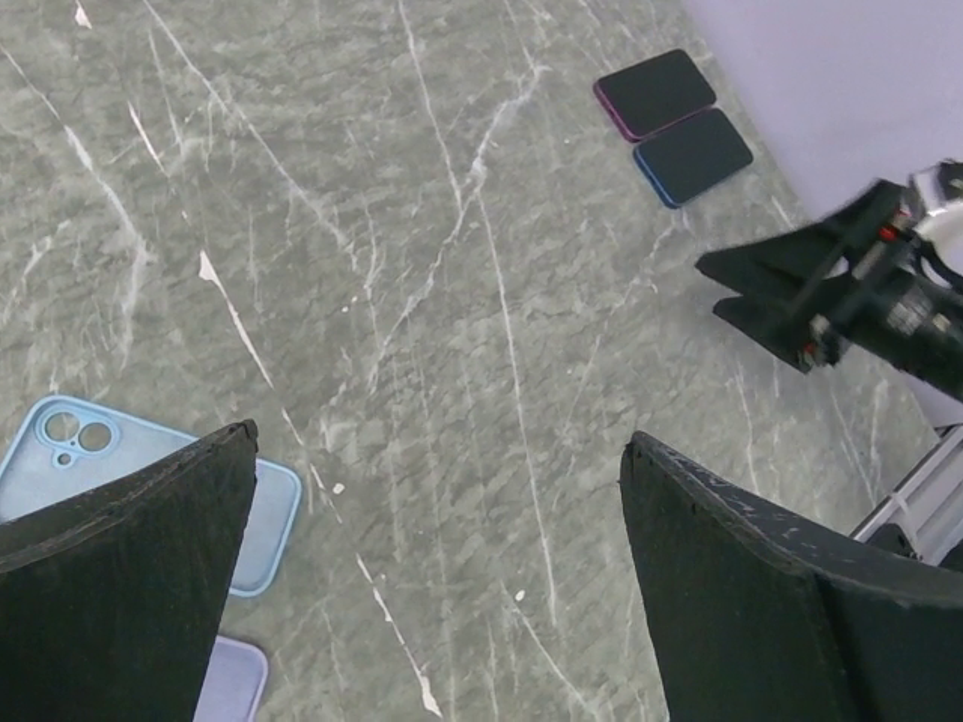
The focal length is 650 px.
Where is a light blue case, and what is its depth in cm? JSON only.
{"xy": [83, 444], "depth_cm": 35.7}
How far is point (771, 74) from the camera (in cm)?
71.2
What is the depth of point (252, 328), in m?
0.42
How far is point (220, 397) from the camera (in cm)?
39.5
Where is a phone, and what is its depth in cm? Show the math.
Location: (659, 91)
Edge pixels: (640, 64), (671, 124)
Apparent span = √((671 - 640)² + (124 - 64)²) = 68 px
Actual span ≈ 6.9 cm
Depth = focal length × actual span / apparent span = 650 × 6.9 / 68 = 66.0 cm
